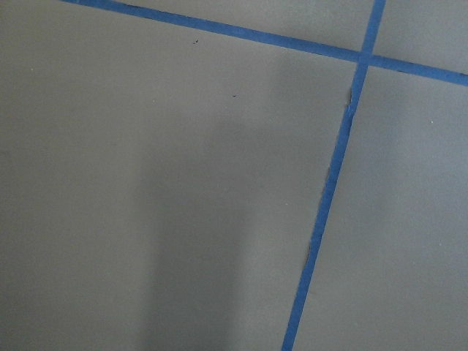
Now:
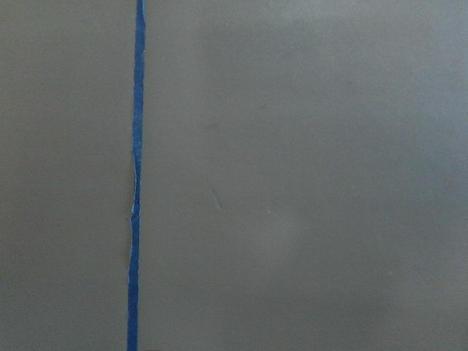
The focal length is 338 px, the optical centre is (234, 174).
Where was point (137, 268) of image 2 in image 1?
out of view
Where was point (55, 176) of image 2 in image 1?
out of view
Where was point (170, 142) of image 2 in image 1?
out of view
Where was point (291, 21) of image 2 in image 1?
[84, 92]
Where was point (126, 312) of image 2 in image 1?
out of view
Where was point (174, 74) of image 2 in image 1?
out of view
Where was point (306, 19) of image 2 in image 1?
[95, 93]
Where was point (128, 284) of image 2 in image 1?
out of view
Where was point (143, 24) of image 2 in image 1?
out of view
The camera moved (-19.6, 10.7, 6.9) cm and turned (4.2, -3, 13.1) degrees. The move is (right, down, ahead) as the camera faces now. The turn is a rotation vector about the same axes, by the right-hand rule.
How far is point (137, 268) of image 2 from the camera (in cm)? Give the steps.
Match in image 1: out of view, so can't triangulate
Depth ≈ 30.6 cm
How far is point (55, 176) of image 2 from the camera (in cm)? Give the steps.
Match in image 1: out of view, so can't triangulate
Depth ≈ 32.0 cm
